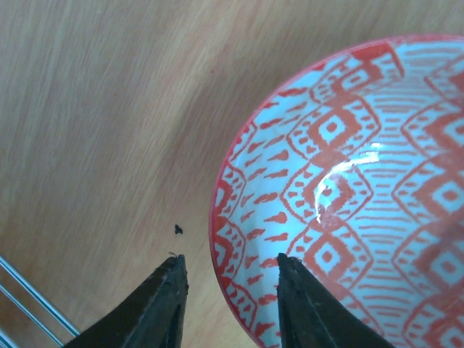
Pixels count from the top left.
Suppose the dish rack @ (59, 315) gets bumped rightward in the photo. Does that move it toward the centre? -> yes
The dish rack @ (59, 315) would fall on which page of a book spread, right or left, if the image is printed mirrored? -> right
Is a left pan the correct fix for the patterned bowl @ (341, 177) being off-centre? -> no
